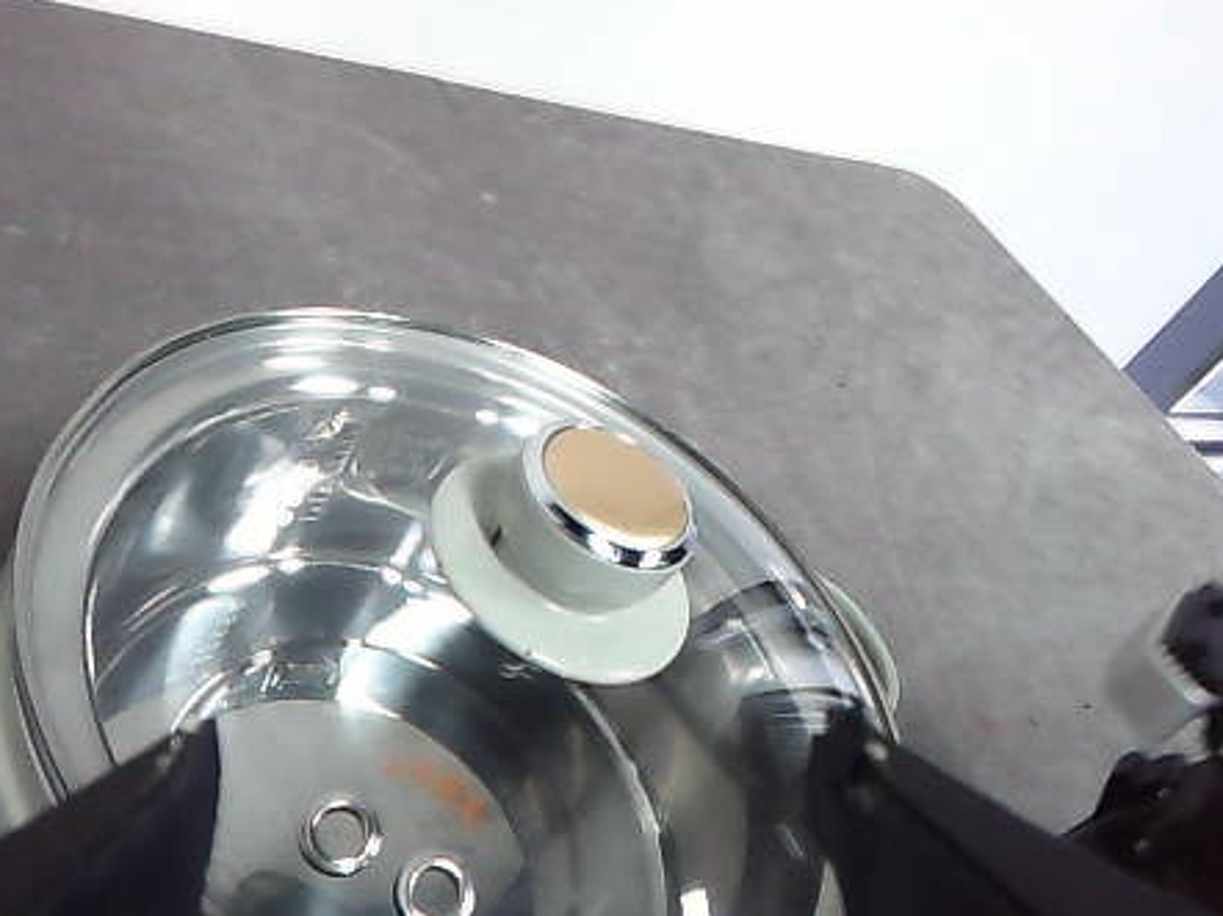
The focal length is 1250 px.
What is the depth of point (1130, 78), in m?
1.11
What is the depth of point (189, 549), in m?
0.34
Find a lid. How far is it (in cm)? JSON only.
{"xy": [416, 695], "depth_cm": 41.1}
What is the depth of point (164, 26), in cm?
73.4
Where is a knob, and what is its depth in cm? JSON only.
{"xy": [596, 529], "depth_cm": 27.9}
